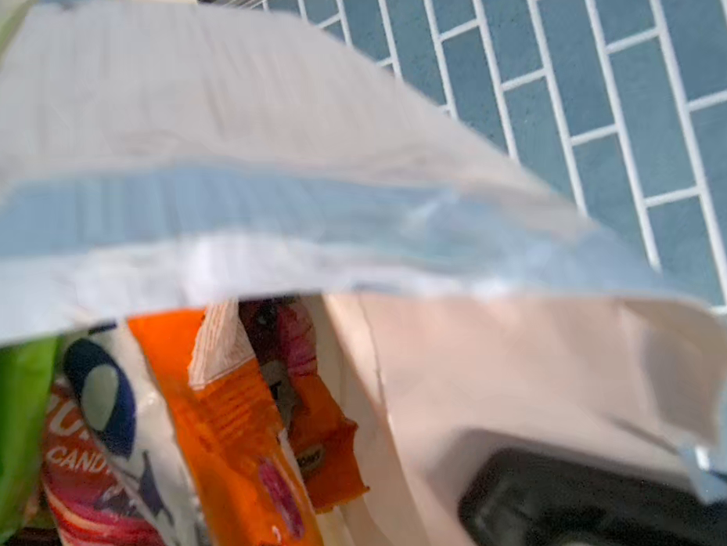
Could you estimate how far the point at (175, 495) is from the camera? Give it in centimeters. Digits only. 7.8
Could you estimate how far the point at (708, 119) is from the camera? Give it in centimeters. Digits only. 49.9
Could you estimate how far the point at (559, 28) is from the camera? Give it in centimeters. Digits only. 51.8
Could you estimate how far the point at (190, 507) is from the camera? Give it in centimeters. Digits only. 7.8
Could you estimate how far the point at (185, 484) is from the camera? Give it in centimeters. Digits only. 7.9
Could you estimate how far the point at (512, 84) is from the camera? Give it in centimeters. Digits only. 53.1
